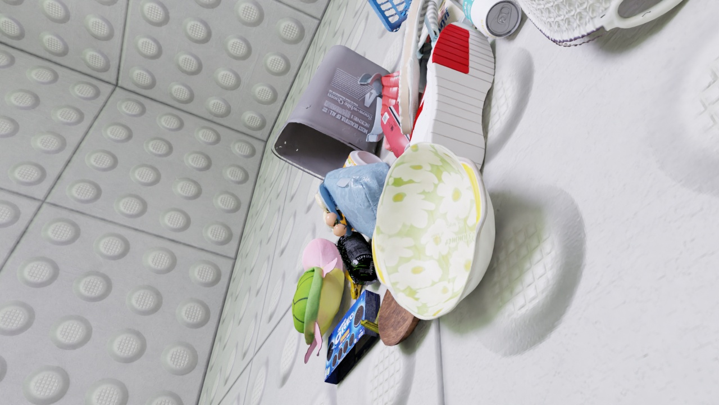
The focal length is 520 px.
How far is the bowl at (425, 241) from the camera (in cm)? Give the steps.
Edges: (433, 143), (433, 319)
Real span parallel to the image plane ≈ 19.2 cm
Span in the image = 319 - 143 = 176 px
Distance = focal length * real span / span in the image = 520 * 19.2 / 176 = 56.7 cm
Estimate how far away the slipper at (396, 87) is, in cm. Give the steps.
Edges: (417, 38), (394, 155)
Real span parallel to the image plane ≈ 21.2 cm
Span in the image = sqrt((417 - 394)^2 + (155 - 38)^2) = 119 px
Distance = focal length * real span / span in the image = 520 * 21.2 / 119 = 92.6 cm
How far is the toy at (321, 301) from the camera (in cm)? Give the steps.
Edges: (330, 240), (305, 362)
Real span parallel to the image plane ≈ 22.2 cm
Span in the image = sqrt((330 - 305)^2 + (362 - 240)^2) = 125 px
Distance = focal length * real span / span in the image = 520 * 22.2 / 125 = 92.4 cm
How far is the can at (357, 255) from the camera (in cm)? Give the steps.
Edges: (347, 234), (367, 284)
Real span parallel to the image plane ≈ 8.9 cm
Span in the image = sqrt((367 - 347)^2 + (284 - 234)^2) = 54 px
Distance = focal length * real span / span in the image = 520 * 8.9 / 54 = 85.7 cm
